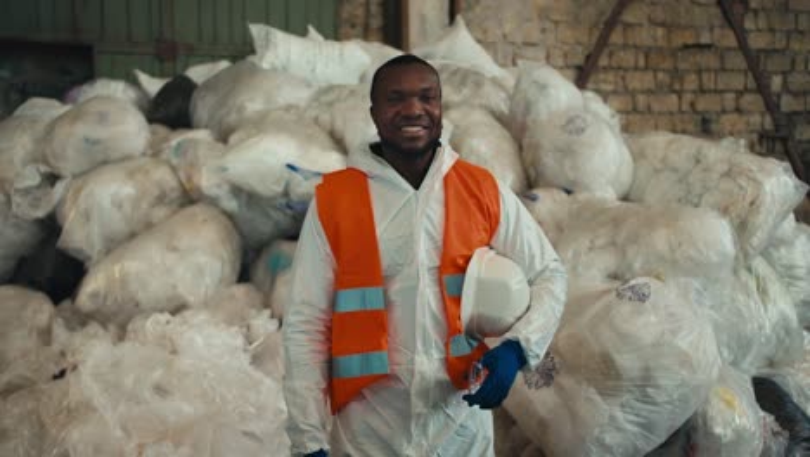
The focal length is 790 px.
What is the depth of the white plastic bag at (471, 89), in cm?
372.9
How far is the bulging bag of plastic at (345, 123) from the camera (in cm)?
330.3
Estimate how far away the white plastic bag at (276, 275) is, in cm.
297.9
